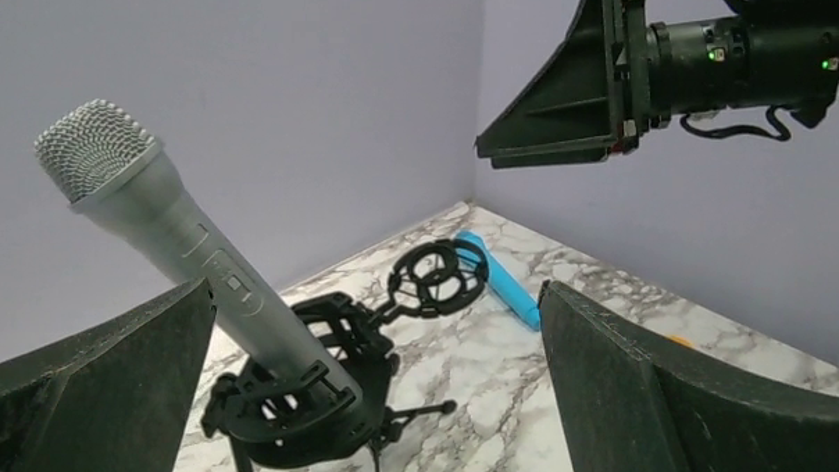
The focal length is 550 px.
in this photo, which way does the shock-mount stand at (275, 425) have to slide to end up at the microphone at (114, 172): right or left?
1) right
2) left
2)

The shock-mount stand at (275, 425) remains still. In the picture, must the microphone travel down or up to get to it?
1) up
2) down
2)

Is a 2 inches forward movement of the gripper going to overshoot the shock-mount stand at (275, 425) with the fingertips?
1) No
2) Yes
2)

